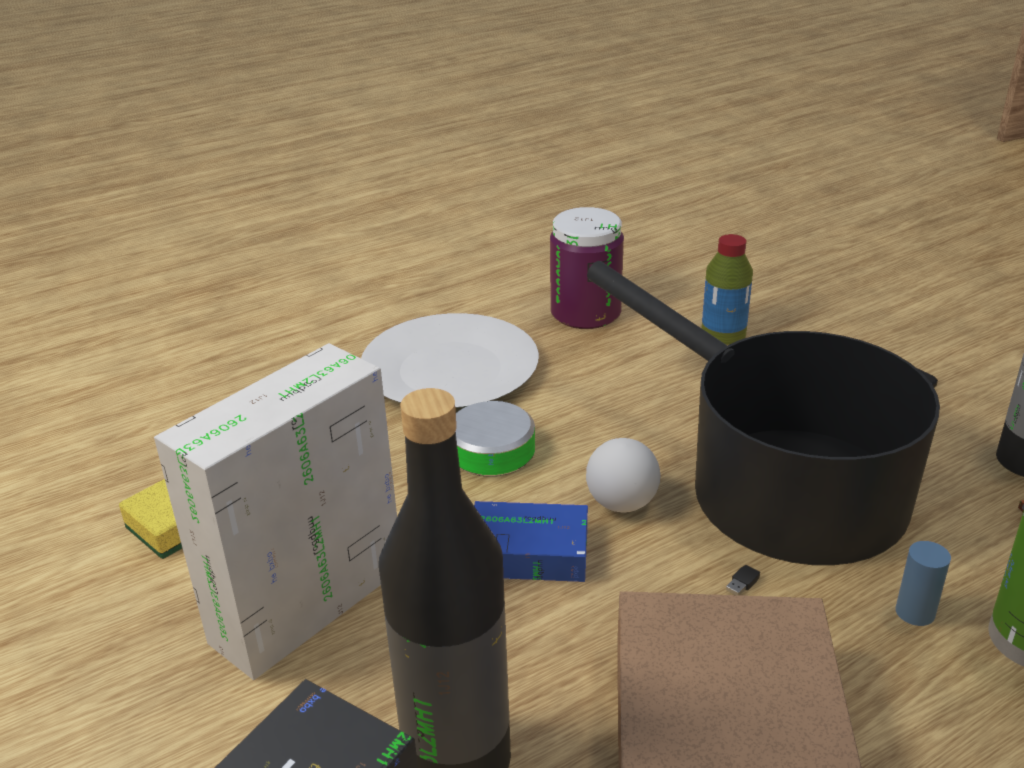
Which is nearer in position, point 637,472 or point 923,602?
point 923,602

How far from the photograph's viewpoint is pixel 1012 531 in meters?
0.933

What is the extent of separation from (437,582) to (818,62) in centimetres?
176.0

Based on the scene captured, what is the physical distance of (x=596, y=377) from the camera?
3.795ft

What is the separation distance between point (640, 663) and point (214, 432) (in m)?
0.337

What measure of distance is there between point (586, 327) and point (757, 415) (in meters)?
0.263

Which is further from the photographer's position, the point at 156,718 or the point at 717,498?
the point at 717,498

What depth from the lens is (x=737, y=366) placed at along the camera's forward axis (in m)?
1.004

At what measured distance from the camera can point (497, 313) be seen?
128.0 cm

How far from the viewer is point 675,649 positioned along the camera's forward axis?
754mm

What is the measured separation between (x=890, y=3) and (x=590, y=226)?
5.317 feet

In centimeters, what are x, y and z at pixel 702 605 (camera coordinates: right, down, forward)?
(14.1, 16.4, 78.9)

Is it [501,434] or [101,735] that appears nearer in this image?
[101,735]

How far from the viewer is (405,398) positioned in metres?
0.592

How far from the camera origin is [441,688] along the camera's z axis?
2.160 ft

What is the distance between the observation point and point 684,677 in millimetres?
733

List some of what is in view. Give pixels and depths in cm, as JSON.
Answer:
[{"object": "jar", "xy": [573, 261], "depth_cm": 119.3}, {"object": "can", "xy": [494, 438], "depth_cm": 100.9}]

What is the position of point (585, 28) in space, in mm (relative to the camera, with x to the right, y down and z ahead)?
(160, -776, 2326)
